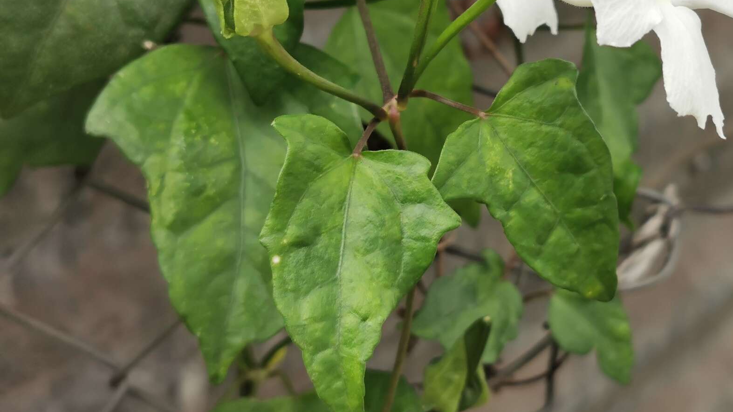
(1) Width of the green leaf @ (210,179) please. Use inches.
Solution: The physical width of the green leaf @ (210,179) comes out to 1.4 in.
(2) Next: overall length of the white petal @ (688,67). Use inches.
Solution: The object referred to as the white petal @ (688,67) is roughly 0.8 in long.
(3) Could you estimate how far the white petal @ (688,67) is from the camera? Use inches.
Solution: The white petal @ (688,67) is at a depth of 6.5 in.
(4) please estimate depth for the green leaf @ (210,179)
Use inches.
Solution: The distance between the camera and the green leaf @ (210,179) comes out to 7.1 in.
